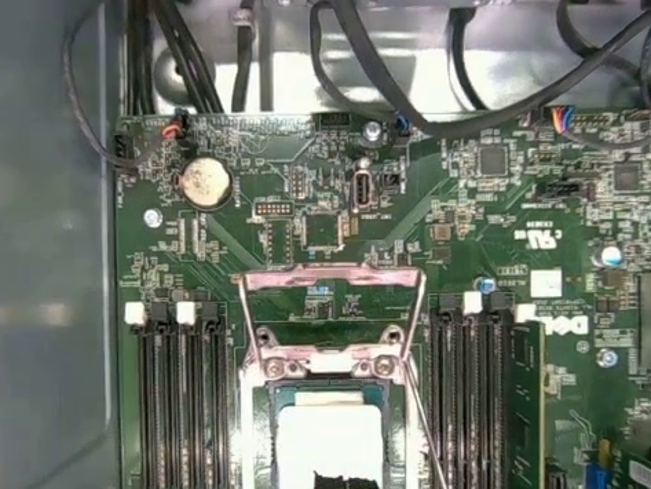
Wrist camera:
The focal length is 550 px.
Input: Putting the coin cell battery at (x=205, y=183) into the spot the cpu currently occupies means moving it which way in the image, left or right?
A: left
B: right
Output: B
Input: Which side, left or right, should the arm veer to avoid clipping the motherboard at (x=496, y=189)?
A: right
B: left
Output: B
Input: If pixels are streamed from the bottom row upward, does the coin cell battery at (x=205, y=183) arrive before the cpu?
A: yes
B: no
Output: B
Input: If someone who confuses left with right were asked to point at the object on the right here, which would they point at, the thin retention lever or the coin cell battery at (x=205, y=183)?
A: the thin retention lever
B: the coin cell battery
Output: B
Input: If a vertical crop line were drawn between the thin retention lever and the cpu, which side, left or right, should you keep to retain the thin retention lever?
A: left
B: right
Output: B
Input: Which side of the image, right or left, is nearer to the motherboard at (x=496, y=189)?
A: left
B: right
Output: B
